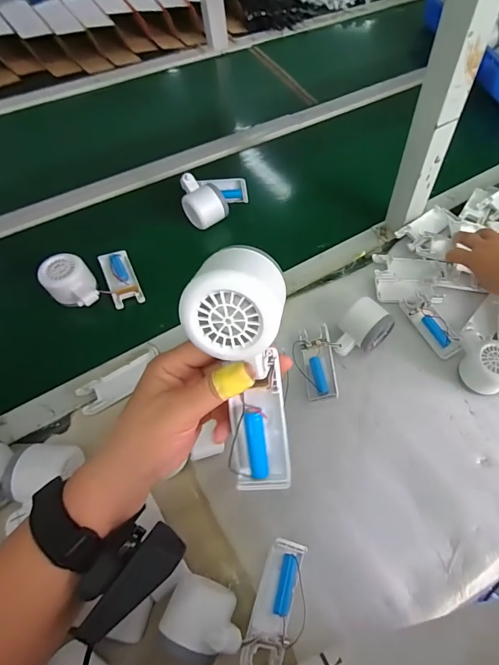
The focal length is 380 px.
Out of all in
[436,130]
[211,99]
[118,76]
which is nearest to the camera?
[436,130]

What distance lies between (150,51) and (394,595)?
1.08 m

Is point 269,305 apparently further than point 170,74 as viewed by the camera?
No

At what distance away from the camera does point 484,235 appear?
0.48 metres

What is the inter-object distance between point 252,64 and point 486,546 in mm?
1054

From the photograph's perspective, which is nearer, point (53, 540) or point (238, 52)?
point (53, 540)

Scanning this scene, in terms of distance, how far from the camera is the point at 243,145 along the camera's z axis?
0.76 metres

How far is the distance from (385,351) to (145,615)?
1.276 feet

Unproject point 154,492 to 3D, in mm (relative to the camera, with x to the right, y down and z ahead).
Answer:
(-97, 173, 432)

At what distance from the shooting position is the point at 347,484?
0.41 metres

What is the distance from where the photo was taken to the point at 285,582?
367mm

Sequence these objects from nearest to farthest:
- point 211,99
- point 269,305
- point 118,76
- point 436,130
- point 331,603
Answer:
point 269,305
point 331,603
point 436,130
point 118,76
point 211,99

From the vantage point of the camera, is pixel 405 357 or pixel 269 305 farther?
pixel 405 357

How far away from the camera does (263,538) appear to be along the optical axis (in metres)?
0.40

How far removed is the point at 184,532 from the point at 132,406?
0.22 meters

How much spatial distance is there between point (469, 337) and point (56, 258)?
55.5cm

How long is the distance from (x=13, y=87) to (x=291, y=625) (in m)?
1.05

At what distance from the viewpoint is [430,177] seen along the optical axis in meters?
0.50

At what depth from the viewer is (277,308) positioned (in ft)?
0.77

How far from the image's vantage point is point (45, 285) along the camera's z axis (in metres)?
0.54

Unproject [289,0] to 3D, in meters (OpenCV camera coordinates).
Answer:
(0.113, -0.860, 0.961)

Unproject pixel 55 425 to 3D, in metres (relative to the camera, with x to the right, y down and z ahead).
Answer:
(-0.222, 0.110, 0.490)

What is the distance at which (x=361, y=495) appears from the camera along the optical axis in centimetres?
40.8
